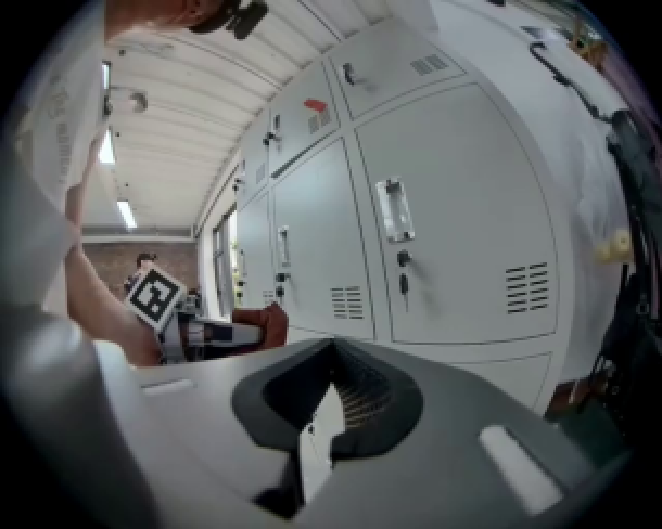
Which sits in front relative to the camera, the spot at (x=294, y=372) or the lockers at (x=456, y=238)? the spot at (x=294, y=372)
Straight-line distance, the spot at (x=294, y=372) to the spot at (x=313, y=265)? about 11 inches
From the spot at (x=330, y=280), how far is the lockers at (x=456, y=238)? about 9 inches
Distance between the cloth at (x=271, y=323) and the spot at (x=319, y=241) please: about 8 inches
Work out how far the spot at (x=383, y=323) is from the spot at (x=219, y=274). about 165 inches
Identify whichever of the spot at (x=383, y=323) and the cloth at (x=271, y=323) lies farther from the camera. the spot at (x=383, y=323)
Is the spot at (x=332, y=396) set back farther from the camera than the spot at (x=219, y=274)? nope
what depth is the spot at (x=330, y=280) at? about 12 inches
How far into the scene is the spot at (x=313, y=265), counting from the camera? about 13 inches
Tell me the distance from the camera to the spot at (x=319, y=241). about 13 inches
